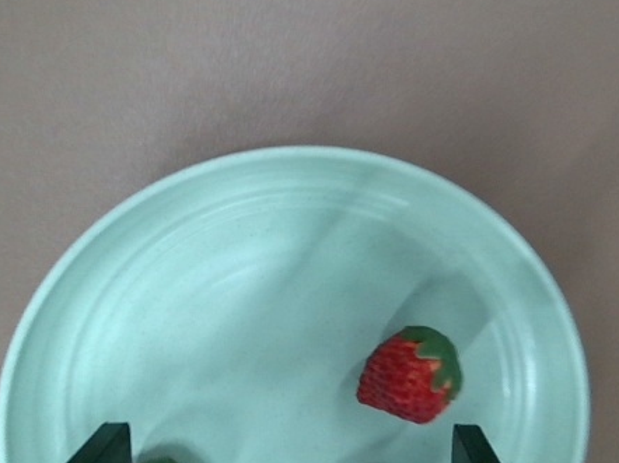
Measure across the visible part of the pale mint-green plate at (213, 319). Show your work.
True size: about 18.8 cm
Opposite edges: (9, 353), (581, 353)
Size in the image = 581 - 9 = 572 px
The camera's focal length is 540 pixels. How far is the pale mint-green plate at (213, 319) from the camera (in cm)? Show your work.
Distance from the camera = focal length * true size / size in the image = 540 * 18.8 / 572 = 17.7 cm
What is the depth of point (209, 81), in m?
0.19
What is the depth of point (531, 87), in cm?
19.6
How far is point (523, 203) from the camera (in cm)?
20.2
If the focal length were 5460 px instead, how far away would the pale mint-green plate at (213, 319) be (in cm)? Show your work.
Distance from the camera = focal length * true size / size in the image = 5460 * 18.8 / 572 = 179.5 cm
